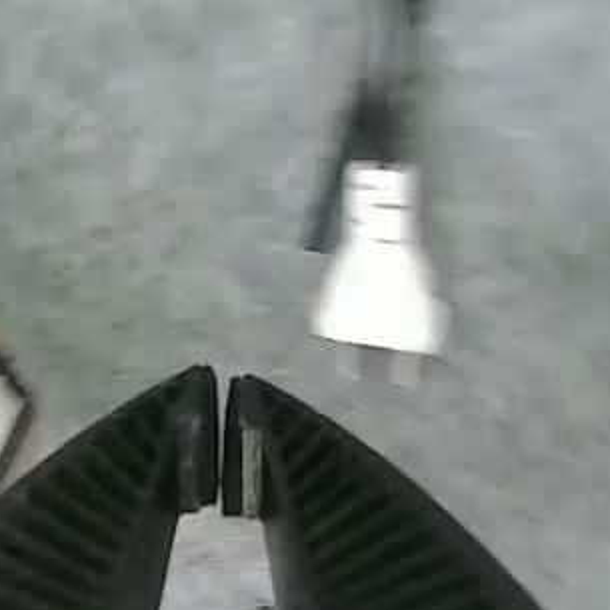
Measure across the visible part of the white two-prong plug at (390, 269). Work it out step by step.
Real span ≈ 3.6 cm
Edges: (374, 346), (413, 170)
Span in pixels = √((413 − 374)² + (346 − 170)²) = 180 px
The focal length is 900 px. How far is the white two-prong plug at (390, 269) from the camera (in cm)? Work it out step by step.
Depth = focal length × real span / span in pixels = 900 × 3.6 / 180 = 18.0 cm
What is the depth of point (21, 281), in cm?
21.0
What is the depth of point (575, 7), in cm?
15.0
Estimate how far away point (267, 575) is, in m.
0.248
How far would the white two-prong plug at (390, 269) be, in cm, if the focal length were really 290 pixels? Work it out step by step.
Depth = focal length × real span / span in pixels = 290 × 3.6 / 180 = 5.8 cm
